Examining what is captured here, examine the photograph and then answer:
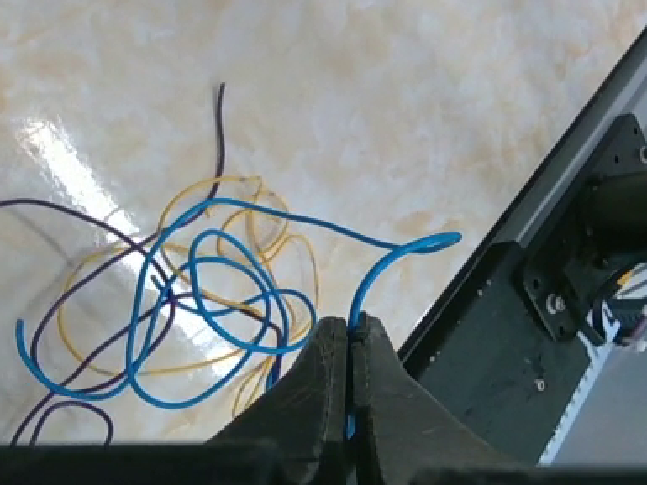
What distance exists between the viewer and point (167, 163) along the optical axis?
27.4cm

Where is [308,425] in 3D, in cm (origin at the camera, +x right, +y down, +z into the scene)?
(-0.2, 2.4, 8.5)

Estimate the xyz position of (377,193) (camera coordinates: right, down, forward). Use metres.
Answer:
(0.028, -0.026, 0.345)

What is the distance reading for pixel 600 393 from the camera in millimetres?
461

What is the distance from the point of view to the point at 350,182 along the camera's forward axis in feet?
1.10

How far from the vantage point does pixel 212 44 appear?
0.29m

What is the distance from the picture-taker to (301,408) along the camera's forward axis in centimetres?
9.1

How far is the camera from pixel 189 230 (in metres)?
0.28

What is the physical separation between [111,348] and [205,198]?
0.239ft

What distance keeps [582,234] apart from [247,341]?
25.9 cm

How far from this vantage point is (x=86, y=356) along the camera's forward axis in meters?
0.25

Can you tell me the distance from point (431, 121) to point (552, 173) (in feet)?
0.39

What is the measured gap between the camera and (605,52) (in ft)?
1.64

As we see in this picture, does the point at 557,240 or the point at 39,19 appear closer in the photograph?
the point at 39,19

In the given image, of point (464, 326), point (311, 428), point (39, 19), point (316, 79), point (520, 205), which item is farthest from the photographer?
point (520, 205)

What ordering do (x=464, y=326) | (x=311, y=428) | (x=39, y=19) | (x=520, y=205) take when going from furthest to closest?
(x=520, y=205) > (x=464, y=326) > (x=39, y=19) > (x=311, y=428)

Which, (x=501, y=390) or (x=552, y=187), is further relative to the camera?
(x=552, y=187)

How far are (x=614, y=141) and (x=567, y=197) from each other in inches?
3.04

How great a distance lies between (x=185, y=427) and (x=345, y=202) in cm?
13.2

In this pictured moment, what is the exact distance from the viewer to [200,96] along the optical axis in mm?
285

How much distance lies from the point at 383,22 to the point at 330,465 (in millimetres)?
323

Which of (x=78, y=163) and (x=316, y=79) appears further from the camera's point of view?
(x=316, y=79)

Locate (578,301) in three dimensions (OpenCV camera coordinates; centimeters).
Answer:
(17.2, 4.0, 43.4)
